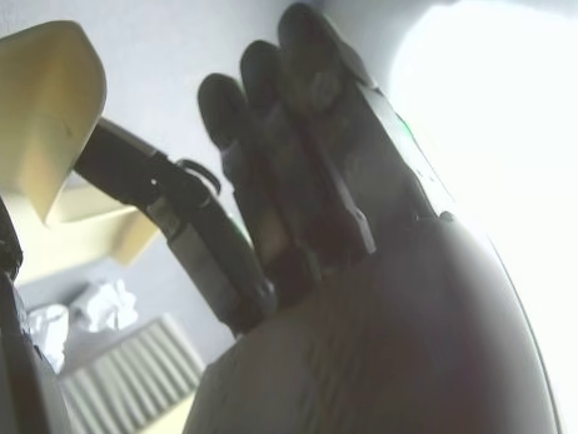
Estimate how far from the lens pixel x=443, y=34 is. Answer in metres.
Around 0.26 metres.

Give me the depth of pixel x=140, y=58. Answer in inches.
Estimated at 9 inches.

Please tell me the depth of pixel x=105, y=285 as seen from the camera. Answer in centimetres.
The camera is 28 centimetres from pixel x=105, y=285.

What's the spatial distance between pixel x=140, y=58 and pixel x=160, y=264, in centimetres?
I get 16 centimetres.

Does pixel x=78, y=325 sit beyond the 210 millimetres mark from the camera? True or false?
true

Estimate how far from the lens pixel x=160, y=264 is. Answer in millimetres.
323 millimetres from the camera.

